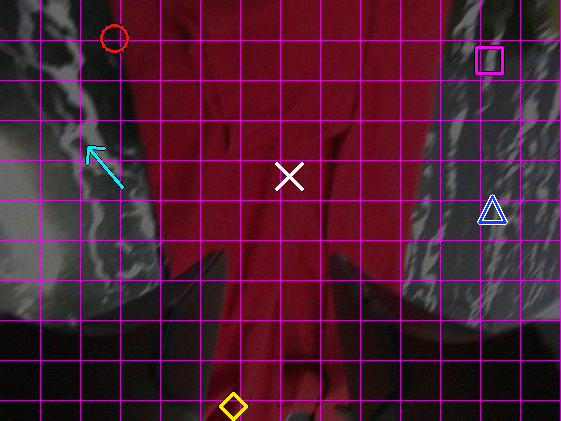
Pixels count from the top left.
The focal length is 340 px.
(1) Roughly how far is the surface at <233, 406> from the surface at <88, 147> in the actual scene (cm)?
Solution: 23.4cm.
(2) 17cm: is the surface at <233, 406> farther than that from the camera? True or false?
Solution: True.
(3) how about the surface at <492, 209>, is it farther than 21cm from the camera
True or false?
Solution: True.
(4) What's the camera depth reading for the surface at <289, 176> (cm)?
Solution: 24.7cm.
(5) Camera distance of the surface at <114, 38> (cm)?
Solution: 18.1cm.
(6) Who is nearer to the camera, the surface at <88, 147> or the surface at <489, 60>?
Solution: The surface at <88, 147>.
